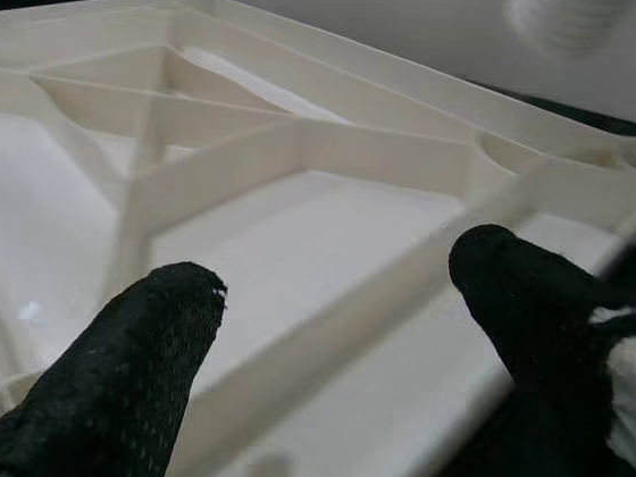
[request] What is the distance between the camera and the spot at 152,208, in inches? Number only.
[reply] 8.8
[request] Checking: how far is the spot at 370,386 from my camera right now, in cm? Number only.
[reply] 15.3
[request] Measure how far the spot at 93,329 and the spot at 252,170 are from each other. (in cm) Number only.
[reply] 18.6
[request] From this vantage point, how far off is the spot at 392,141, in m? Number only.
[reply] 0.249
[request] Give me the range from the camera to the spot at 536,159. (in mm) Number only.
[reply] 218
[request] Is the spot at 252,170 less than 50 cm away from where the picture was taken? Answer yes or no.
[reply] yes
